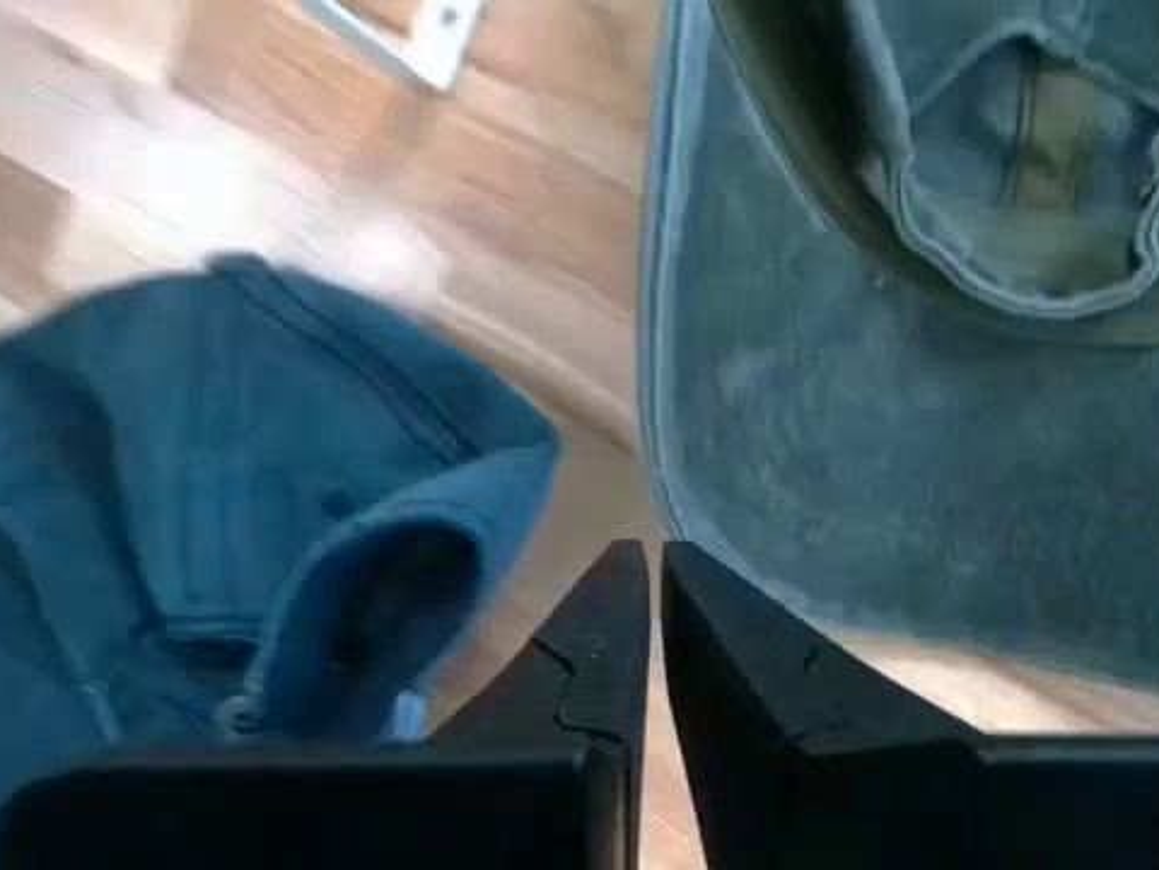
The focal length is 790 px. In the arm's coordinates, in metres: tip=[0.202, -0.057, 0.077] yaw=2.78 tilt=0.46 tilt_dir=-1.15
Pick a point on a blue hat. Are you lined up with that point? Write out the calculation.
Blue hat: at (199, 496)
Going straight down, the gripper lands at: (754, 495)
Offset right in the picture ~ -0.151 m
Offset up in the picture ~ -0.004 m
Picture right, in the arm's axes = (cos(yaw), sin(yaw)) = (cos(2.78), sin(2.78)) = (-0.935, 0.354)
Picture up, in the arm's axes = (-sin(yaw), cos(yaw)) = (-0.354, -0.935)
Move = offset right * picture right + offset up * picture up = -0.151 * (-0.935, 0.354) + (-0.004) * (-0.354, -0.935) = (0.143, -0.050) m
New position = tip + move = (0.202, -0.057) + (0.143, -0.050) = (0.345, -0.107) m
Distance to move = sqrt(0.143**2 + (-0.050)**2) = 0.151 m
Lined up (within 0.02 m)? 0.151 >= 0.02, so no
